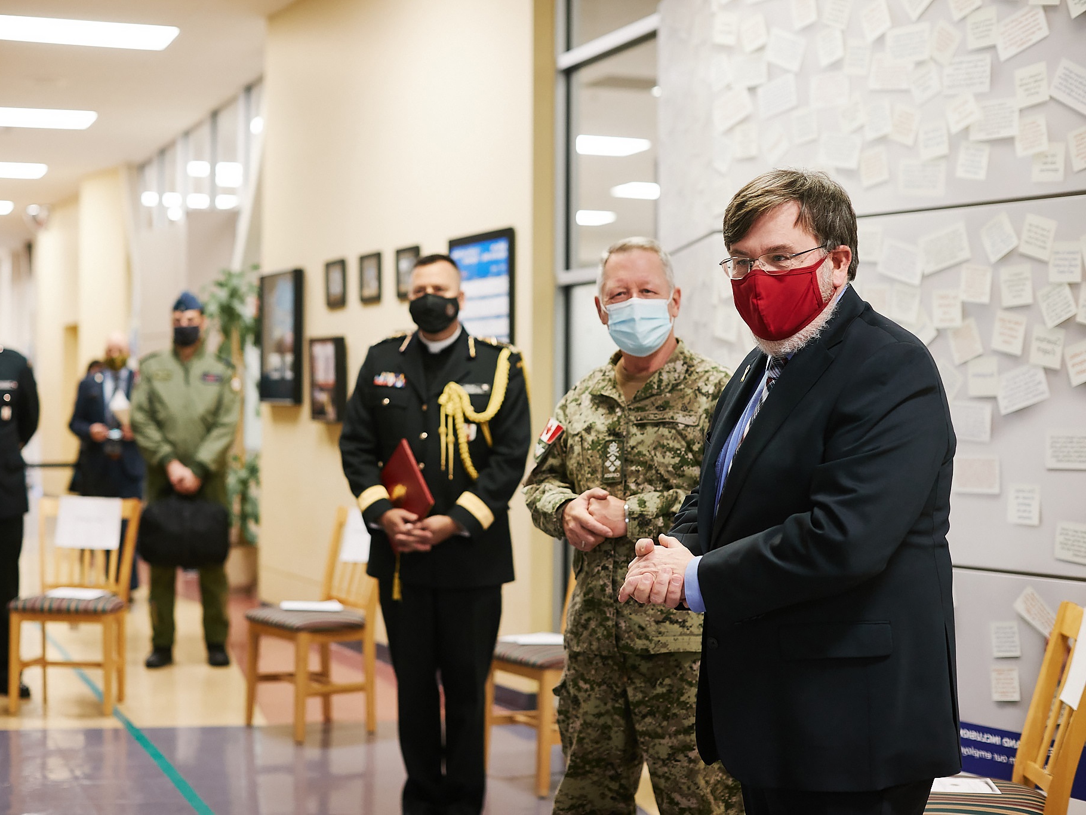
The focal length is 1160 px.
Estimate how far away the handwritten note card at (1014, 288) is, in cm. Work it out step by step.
Edge pixels: (1016, 264), (1016, 307)
True span: about 11.4 cm
Apparent span = 307 - 264 = 43 px
Distance = focal length * true span / apparent span = 1160 * 11.4 / 43 = 307.5 cm
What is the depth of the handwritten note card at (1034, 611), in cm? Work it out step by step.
Edge pixels: (1019, 594), (1053, 627)
True span: about 12.6 cm
Apparent span = sqrt((1053 - 1019)^2 + (627 - 594)^2) = 47 px
Distance = focal length * true span / apparent span = 1160 * 12.6 / 47 = 311.0 cm
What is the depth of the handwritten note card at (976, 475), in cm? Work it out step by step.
Edge pixels: (952, 475), (1000, 475)
True span: about 13.1 cm
Apparent span = 1000 - 952 = 48 px
Distance = focal length * true span / apparent span = 1160 * 13.1 / 48 = 316.6 cm
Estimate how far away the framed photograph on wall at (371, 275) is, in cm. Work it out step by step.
Edge pixels: (370, 253), (370, 303)
True span: about 29.1 cm
Apparent span = 303 - 253 = 50 px
Distance = focal length * true span / apparent span = 1160 * 29.1 / 50 = 675.1 cm
